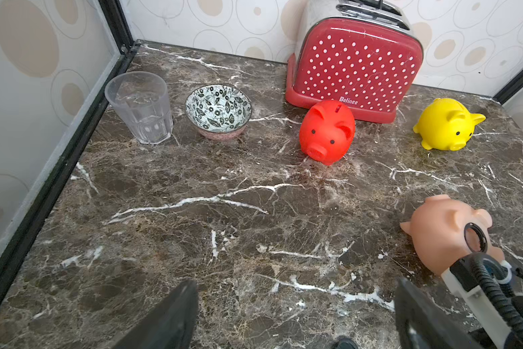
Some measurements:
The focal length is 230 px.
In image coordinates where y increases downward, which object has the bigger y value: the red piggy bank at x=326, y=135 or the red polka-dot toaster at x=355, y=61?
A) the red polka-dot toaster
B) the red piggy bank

B) the red piggy bank

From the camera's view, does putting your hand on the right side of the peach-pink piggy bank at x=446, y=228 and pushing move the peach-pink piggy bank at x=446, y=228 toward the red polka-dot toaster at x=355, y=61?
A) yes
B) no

A) yes

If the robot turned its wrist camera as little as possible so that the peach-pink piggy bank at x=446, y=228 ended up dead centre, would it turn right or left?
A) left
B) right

B) right

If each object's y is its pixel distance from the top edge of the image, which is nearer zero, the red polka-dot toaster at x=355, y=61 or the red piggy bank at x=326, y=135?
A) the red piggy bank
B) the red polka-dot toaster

B) the red polka-dot toaster

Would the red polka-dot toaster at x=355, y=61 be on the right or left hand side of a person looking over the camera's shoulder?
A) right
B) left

A) right

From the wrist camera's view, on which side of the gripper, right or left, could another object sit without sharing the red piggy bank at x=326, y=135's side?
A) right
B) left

B) left

